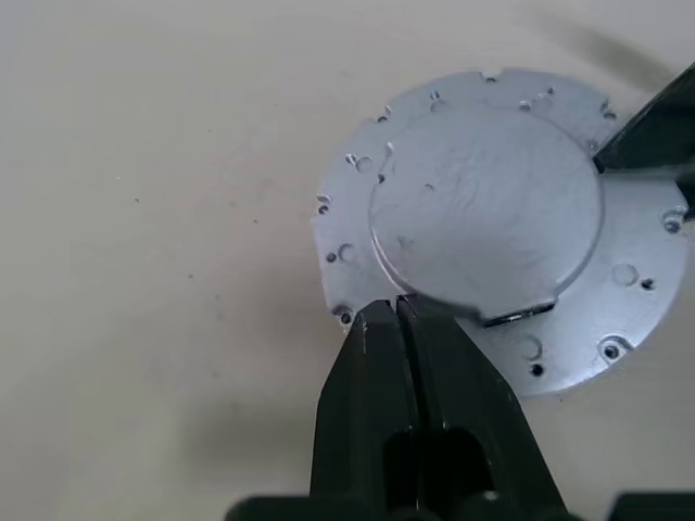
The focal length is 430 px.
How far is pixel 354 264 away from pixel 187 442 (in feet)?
0.223

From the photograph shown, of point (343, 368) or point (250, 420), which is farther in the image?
point (250, 420)

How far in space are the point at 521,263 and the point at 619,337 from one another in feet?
0.092

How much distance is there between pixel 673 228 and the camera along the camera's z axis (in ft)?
0.354

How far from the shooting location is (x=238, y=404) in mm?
122

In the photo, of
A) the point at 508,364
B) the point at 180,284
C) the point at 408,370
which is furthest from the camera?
the point at 180,284

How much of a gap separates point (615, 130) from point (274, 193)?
107 millimetres

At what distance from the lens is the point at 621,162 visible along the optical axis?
0.367 ft

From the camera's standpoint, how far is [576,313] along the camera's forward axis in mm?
103

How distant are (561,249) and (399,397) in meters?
0.066

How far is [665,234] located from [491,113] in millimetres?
55

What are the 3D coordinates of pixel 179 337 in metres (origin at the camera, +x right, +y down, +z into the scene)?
(-0.051, 0.022, 0.131)

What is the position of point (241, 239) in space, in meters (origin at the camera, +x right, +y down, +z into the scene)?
(-0.036, -0.008, 0.146)

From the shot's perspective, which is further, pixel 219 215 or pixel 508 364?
pixel 219 215

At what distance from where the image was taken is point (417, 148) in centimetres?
12.1

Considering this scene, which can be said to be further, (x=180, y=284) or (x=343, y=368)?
(x=180, y=284)

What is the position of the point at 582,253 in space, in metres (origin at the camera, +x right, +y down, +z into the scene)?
(0.058, -0.003, 0.105)

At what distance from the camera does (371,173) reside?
125 millimetres

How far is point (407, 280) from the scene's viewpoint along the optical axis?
0.109m

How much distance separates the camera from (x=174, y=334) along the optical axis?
0.431 feet

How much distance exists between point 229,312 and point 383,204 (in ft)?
0.194

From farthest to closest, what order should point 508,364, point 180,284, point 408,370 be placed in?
1. point 180,284
2. point 508,364
3. point 408,370

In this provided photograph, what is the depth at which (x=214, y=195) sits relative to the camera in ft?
0.501
